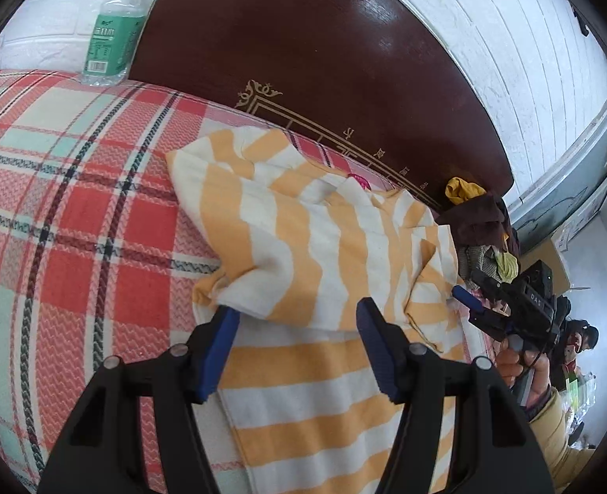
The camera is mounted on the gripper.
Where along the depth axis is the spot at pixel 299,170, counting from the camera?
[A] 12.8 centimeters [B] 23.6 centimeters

B

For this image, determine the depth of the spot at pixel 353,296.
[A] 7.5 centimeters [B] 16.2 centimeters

B

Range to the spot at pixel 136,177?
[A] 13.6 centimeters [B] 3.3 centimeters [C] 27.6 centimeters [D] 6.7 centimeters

A

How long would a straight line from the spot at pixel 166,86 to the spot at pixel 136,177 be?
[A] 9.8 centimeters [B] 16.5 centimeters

B

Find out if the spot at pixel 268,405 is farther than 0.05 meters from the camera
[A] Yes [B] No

A

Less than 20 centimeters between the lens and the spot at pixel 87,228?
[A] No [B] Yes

B

